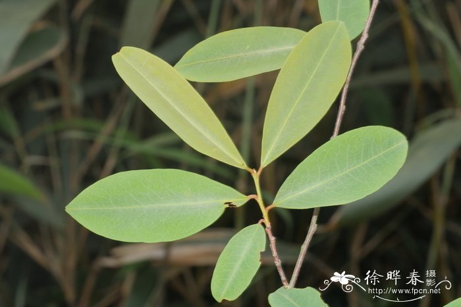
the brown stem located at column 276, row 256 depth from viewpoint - 362 millimeters
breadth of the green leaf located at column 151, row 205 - 28 millimeters
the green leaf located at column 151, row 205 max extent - 72 millimeters
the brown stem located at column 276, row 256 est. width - 2 millimeters
